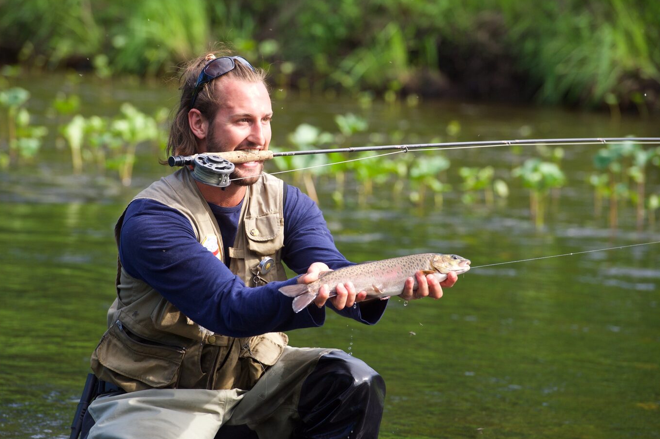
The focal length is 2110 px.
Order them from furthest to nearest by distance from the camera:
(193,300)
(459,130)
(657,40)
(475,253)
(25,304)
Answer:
(657,40) > (459,130) > (475,253) > (25,304) > (193,300)

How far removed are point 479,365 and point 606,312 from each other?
196 cm

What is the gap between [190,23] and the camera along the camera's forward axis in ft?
101

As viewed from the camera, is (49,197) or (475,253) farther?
(49,197)

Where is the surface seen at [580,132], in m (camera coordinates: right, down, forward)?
(2.77, -0.96, 23.37)

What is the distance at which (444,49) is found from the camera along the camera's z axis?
30.6 m

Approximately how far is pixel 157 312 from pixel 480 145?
1.32 meters

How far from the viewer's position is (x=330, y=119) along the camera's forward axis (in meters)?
24.6

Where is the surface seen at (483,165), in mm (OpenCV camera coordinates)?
(1481, -524, 20358)

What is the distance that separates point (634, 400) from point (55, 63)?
79.7 ft

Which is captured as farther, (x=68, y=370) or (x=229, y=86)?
(x=68, y=370)

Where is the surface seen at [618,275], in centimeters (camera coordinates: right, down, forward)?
(172, 33, 1261)

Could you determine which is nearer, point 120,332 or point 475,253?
point 120,332

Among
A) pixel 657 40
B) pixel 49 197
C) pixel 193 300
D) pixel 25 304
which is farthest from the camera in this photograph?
pixel 657 40

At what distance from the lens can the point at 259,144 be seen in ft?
19.0

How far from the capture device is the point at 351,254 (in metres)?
12.4

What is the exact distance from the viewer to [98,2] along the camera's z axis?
33.5m

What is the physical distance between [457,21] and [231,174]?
25.0 metres

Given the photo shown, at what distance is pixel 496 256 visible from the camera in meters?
13.0

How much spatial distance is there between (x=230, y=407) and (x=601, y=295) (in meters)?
6.04

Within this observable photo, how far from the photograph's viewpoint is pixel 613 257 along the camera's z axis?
13.6 m

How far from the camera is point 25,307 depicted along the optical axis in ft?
32.8

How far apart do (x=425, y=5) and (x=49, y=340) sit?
864 inches
